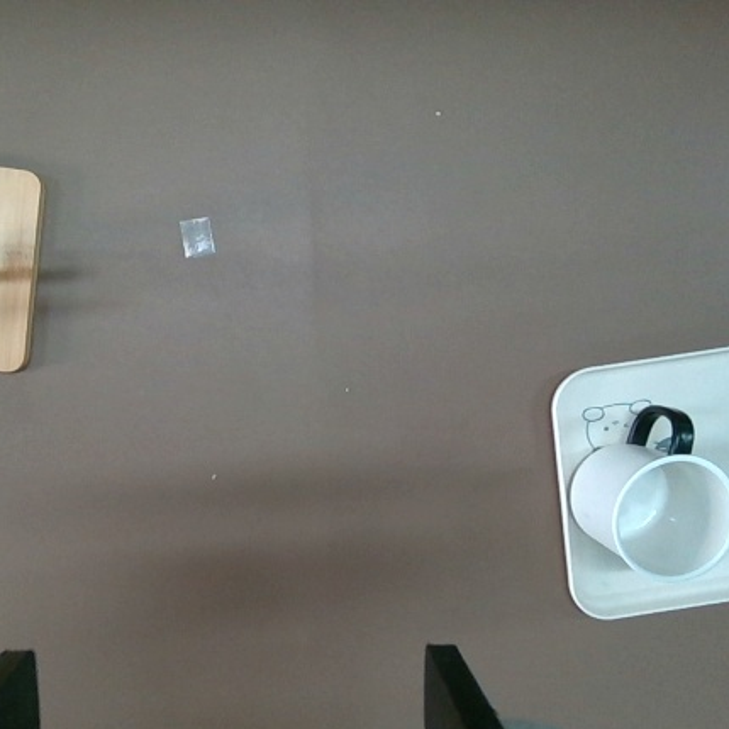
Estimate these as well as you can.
Operator: I need to center on the small pale scrap at (197, 238). Shift left or right?
Robot: left
Operator: In the direction the fingers point, how far is the small pale scrap at (197, 238) ahead of the jaws? In m, please.
Robot: 0.38 m
